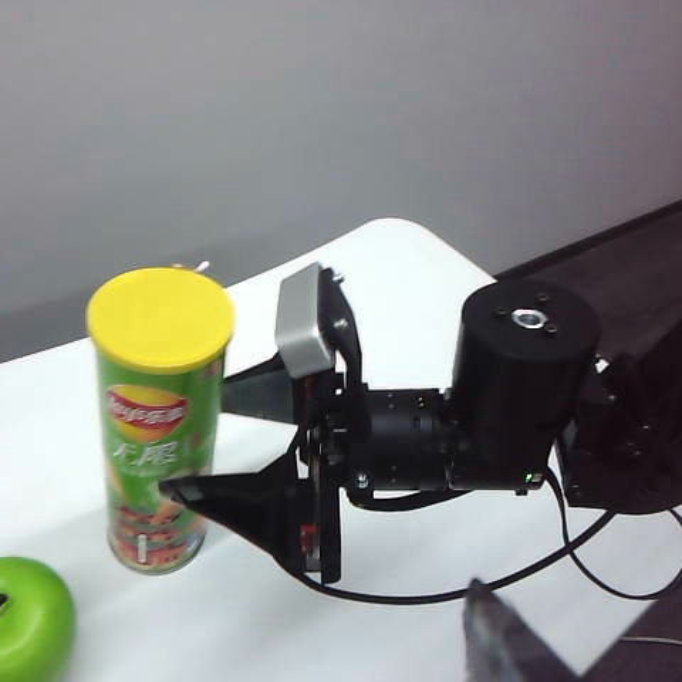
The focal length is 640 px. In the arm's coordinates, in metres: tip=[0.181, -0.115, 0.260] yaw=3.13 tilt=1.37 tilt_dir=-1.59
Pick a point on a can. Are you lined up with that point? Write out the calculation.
Can: pixel (158, 320)
Going straight down, the gripper lands: below the picture
Error right in the picture ~ -0.043 m
Error up in the picture ~ 0.195 m
Picture right, in the arm's axes = (cos(yaw), sin(yaw)) = (cos(3.13), sin(3.13)) = (-1.000, 0.012)
Picture up, in the arm's axes = (-sin(yaw), cos(yaw)) = (-0.012, -1.000)
Move = error right * picture right + error up * picture up = -0.043 * (-1.000, 0.012) + 0.195 * (-0.012, -1.000) = (0.041, -0.196) m
Goal = tip + move = (0.181, -0.115) + (0.041, -0.196) = (0.222, -0.311) m
Distance to move = sqrt(0.041**2 + (-0.196)**2) = 0.200 m
Lined up (within 0.02 m)? 0.200 >= 0.02, so no
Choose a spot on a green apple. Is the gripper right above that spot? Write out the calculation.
Green apple: pixel (20, 628)
Going straight down, the gripper lands: below the picture
Error right in the picture ~ -0.108 m
Error up in the picture ~ 0.111 m
Picture right, in the arm's axes = (cos(yaw), sin(yaw)) = (cos(3.13), sin(3.13)) = (-1.000, 0.012)
Picture up, in the arm's axes = (-sin(yaw), cos(yaw)) = (-0.012, -1.000)
Move = error right * picture right + error up * picture up = -0.108 * (-1.000, 0.012) + 0.111 * (-0.012, -1.000) = (0.107, -0.112) m
Goal = tip + move = (0.181, -0.115) + (0.107, -0.112) = (0.288, -0.227) m
Distance to move = sqrt(0.107**2 + (-0.112)**2) = 0.155 m
Lined up (within 0.02 m)? 0.155 >= 0.02, so no
